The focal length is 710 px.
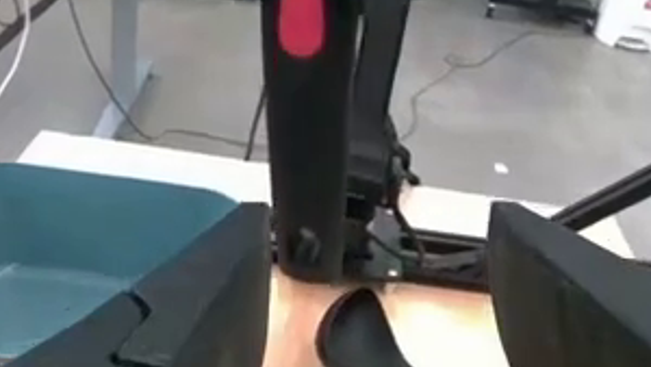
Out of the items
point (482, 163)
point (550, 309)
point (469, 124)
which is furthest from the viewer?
point (469, 124)

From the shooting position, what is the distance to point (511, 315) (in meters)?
0.096

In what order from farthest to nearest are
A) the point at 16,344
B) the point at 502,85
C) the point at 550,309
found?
the point at 502,85 → the point at 16,344 → the point at 550,309

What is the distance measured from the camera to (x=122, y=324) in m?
0.069

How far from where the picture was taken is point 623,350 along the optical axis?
0.225ft

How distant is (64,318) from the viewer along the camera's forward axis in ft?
2.171

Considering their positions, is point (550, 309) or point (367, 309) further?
point (367, 309)

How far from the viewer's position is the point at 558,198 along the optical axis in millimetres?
2536

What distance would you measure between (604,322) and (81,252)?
26.47 inches

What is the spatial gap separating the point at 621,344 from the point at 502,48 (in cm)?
370.8

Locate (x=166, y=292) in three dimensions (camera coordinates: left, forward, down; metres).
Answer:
(0.017, 0.076, 0.011)

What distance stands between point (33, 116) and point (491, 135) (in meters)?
1.761

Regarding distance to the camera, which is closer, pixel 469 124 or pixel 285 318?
pixel 285 318

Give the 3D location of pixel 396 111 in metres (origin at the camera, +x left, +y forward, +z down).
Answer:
(-0.290, 2.905, -0.301)

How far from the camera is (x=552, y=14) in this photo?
4.005 m

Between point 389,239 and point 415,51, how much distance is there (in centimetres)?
276.4

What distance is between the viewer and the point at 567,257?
0.275ft

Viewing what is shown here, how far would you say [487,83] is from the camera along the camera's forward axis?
3239mm

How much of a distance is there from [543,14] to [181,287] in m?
4.259

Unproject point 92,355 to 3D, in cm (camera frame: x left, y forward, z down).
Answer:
(2.1, 6.4, 1.5)

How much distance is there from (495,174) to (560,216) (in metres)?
1.929

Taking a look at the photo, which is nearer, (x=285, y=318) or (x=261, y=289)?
(x=261, y=289)

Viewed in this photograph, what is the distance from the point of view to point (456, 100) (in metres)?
3.058
